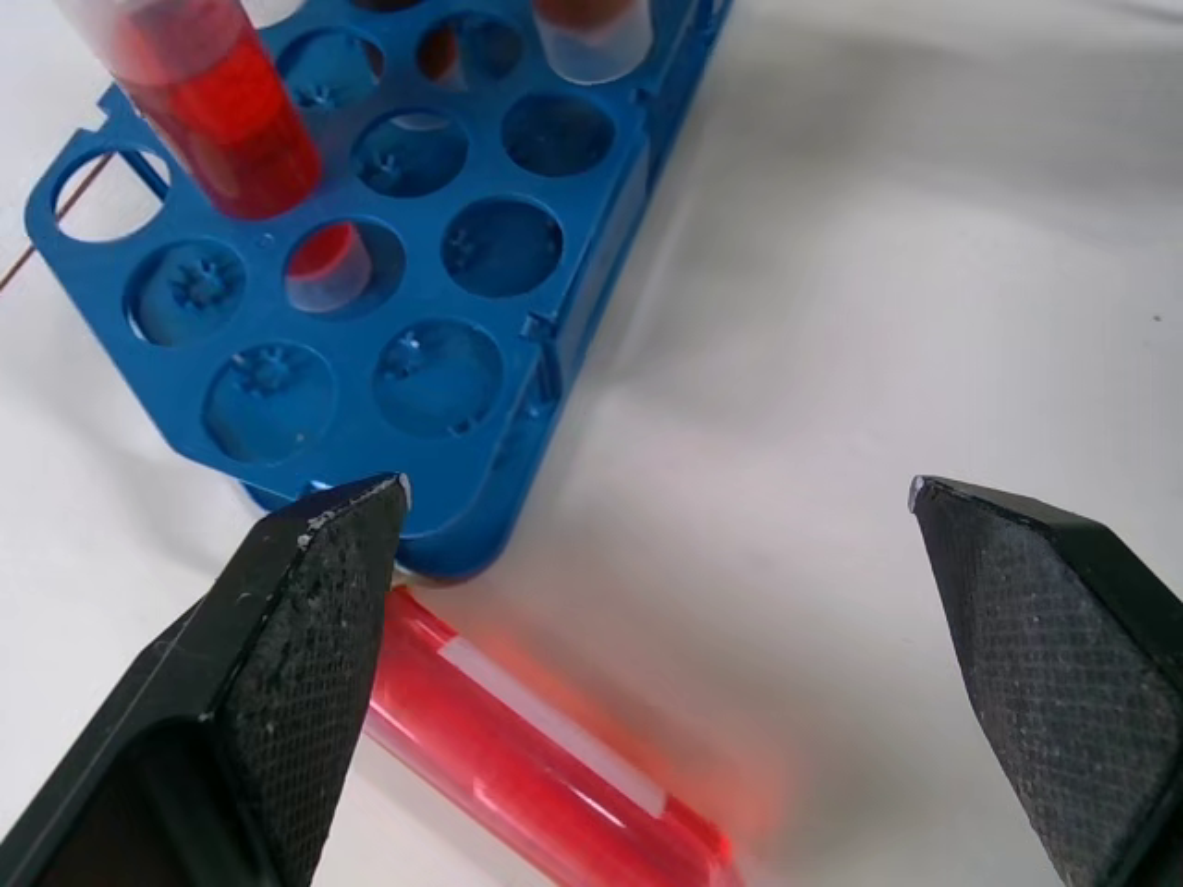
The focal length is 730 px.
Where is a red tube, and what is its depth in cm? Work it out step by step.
Position in the image: (511, 758)
Edge pixels: (495, 832), (576, 727)
Apparent size = sqrt((576 - 495)^2 + (832 - 727)^2) = 133 px
Real size ≈ 2.6 cm
Depth = focal length * real size / apparent size = 730 * 2.6 / 133 = 14.3 cm
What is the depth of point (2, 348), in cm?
20.8
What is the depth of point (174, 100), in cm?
13.6
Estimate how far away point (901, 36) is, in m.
0.24
